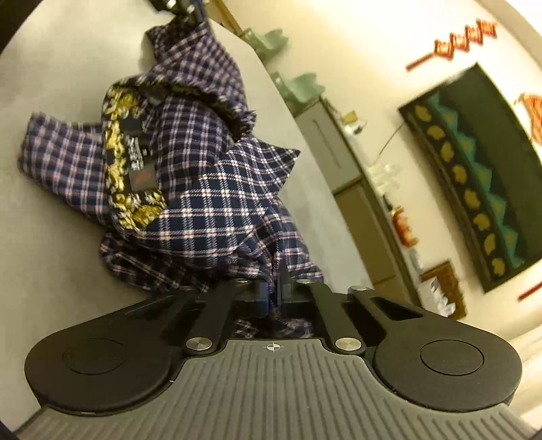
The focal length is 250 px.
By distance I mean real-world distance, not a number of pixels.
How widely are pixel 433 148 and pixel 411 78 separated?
641 millimetres

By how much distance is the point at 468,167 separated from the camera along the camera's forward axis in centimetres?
132.5

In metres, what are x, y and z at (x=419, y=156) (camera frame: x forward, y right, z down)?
(1.573, 1.026, -0.475)

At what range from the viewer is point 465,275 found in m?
1.365

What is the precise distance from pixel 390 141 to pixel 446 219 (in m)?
0.707

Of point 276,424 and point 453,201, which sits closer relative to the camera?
point 276,424

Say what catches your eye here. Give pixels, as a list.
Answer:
- shirt [203, 182]

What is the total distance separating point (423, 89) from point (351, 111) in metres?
0.643

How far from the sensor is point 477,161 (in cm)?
128.2

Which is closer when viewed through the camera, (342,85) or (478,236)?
(478,236)

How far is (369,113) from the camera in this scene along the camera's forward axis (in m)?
1.782

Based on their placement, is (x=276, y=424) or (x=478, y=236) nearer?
(x=276, y=424)

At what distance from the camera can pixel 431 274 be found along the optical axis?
59.84 inches

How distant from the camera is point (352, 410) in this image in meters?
0.043

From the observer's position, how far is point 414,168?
160.1cm

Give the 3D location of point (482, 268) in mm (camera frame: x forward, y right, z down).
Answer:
(1261, 1380, 311)

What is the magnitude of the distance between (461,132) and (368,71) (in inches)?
36.69

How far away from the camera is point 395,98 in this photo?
1656mm
